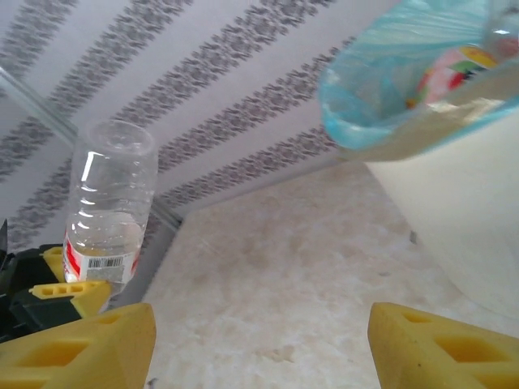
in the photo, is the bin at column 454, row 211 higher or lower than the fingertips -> higher
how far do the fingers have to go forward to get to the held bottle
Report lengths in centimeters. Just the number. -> 16.7
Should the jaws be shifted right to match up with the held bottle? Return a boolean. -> false
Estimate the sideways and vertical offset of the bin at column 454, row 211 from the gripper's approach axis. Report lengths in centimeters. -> 14.9 right, 4.2 down
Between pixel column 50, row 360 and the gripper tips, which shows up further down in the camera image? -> pixel column 50, row 360
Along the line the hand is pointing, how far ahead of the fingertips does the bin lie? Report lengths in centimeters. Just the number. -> 14.4
